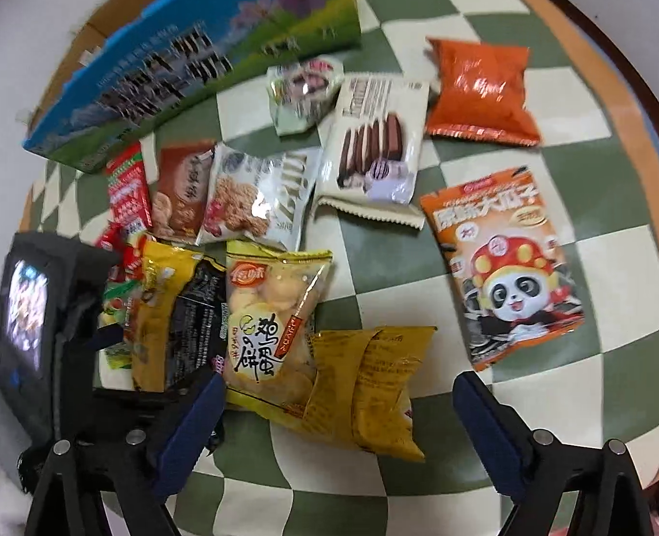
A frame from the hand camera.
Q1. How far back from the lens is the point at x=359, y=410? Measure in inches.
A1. The range from the camera to the point at x=359, y=410 is 5.7 inches.

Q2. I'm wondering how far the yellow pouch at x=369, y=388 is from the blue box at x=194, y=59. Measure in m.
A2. The blue box at x=194, y=59 and the yellow pouch at x=369, y=388 are 0.268 metres apart.

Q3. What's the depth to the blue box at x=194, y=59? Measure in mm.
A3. The camera sees the blue box at x=194, y=59 at a depth of 177 millimetres.

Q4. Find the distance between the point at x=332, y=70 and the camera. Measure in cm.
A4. The point at x=332, y=70 sits 19.6 centimetres from the camera.

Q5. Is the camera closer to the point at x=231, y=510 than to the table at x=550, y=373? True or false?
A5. false

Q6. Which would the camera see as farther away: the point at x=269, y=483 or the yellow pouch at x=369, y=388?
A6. Of the pair the point at x=269, y=483 and the yellow pouch at x=369, y=388, the one farther out is the point at x=269, y=483.

